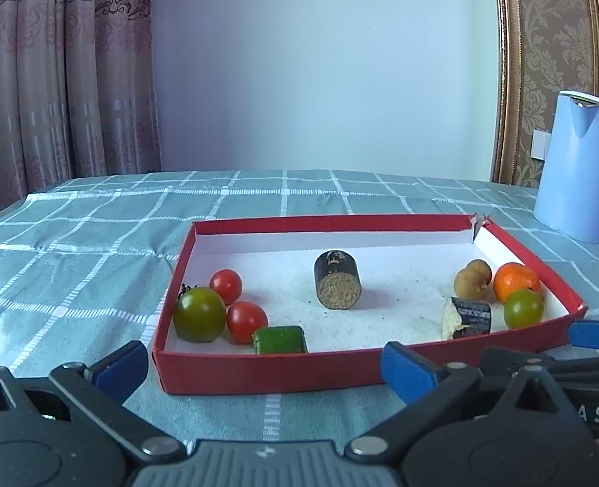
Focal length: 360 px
Q1. What depth does the camera see pixel (264, 132) at?
(A) 48.1 inches
(B) 25.2 inches
A1. A

Q2. I'm wondering how far pixel (80, 11) is from pixel (529, 199).
(A) 27.7 inches
(B) 50.6 inches
A2. B

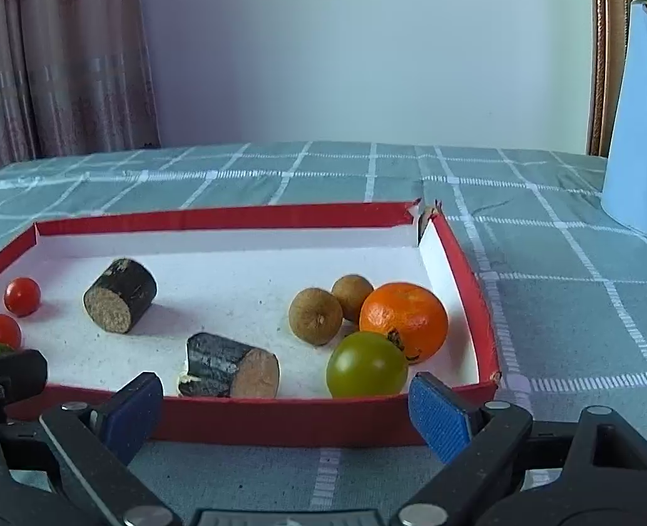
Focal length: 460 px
Q3. What depth does the camera see pixel (529, 146) at?
(A) 139.8 inches
(B) 40.0 inches
(C) 74.8 inches
A3. B

Q4. I'm wondering how far pixel (219, 356) is from pixel (216, 339).
A4. 0.5 inches

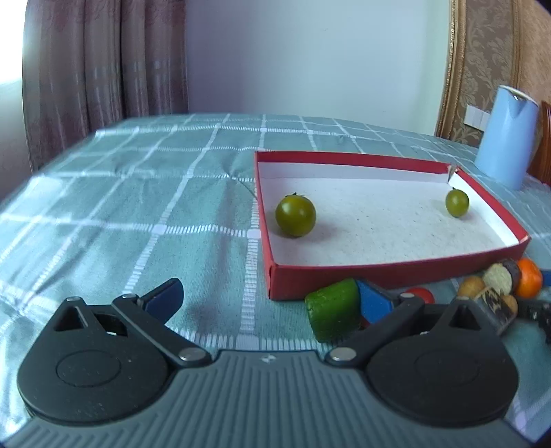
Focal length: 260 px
Q5. What depth does the camera see pixel (400, 188) at?
(A) 12.5 inches
(B) 7.7 inches
A5. A

Q6. I'm wondering how far pixel (297, 331) is from pixel (400, 188).
(A) 17.5 inches
(B) 10.2 inches
A6. B

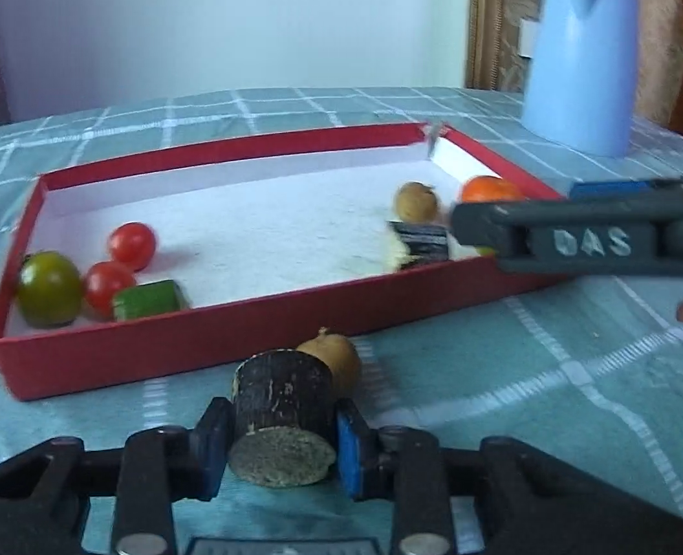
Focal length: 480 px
Q7. What depth does the camera see pixel (193, 418) at?
(A) 6.8 inches
(B) 14.3 inches
(C) 9.8 inches
A7. A

Q8. I'm wondering how far pixel (178, 189) is from pixel (206, 73).
(A) 36.3 inches
(B) 91.2 inches
(C) 57.5 inches
A8. A

